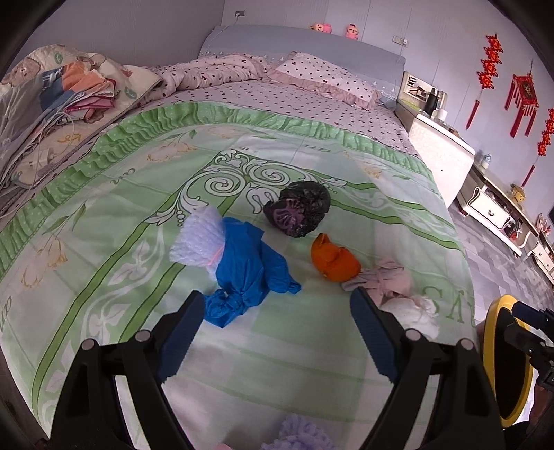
From where this photo was taken, how far away is the point at column 334, row 284? Roughly is fine.
Answer: 0.24 m
From the point at column 447, row 159, how far is the point at column 404, row 191? Roughly is fine.
Answer: 0.88 m
need distance the point at column 255, row 169 to the point at column 342, row 79
Roughly is fine.
Answer: 1.33 m
Estimate how far from the lens the point at column 404, row 191 is. Roughly is fine.
Answer: 0.40 m
What's the depth of the point at column 424, row 297 in this frame? Roughly is fine.
Answer: 0.20 m
What distance is the point at column 447, row 159 from the camera at? Roughly is fine.
Answer: 0.85 m
how far behind the point at column 382, row 133, depth-wise, is the point at column 342, row 79? Roughly is fine.
Answer: 0.40 m
So how far away from us is the point at column 255, row 169 in this picture? Roughly is fine.
Answer: 0.38 m
